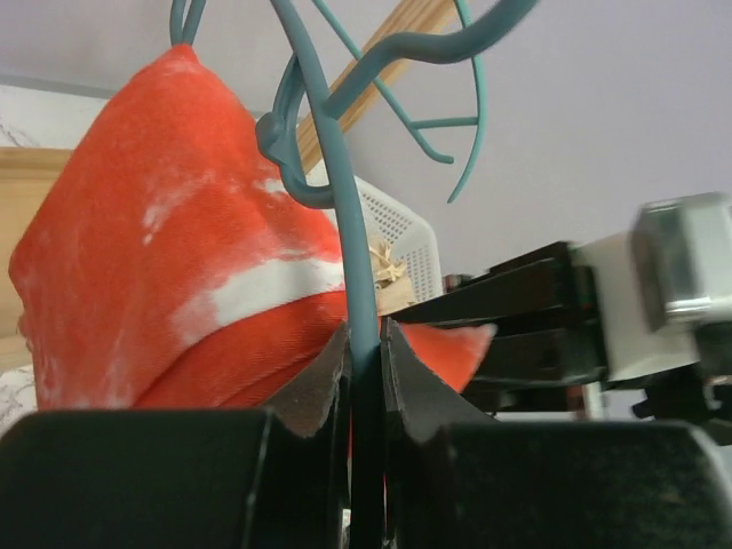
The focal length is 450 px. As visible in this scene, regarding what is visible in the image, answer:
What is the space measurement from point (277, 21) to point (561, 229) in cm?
59.5

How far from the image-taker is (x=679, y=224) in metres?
0.144

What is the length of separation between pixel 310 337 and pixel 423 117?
33.67 inches

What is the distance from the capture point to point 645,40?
0.663 metres

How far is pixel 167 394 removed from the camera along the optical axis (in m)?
0.150

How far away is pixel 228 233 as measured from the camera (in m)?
0.164

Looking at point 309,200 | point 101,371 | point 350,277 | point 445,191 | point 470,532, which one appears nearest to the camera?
point 470,532

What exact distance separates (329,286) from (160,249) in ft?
0.208

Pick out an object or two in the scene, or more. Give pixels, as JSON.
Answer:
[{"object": "teal hanger", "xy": [361, 286]}]

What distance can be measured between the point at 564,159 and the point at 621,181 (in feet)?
0.323

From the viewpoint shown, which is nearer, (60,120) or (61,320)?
(61,320)

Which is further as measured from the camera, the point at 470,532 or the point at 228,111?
the point at 228,111

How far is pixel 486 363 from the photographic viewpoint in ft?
0.643

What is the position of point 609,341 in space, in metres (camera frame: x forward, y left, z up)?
(0.182, -0.097, -0.027)

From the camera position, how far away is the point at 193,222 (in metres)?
0.167

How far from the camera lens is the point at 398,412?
8.2 cm

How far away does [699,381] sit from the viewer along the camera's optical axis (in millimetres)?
252

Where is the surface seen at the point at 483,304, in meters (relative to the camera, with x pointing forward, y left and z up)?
(0.203, -0.050, -0.013)
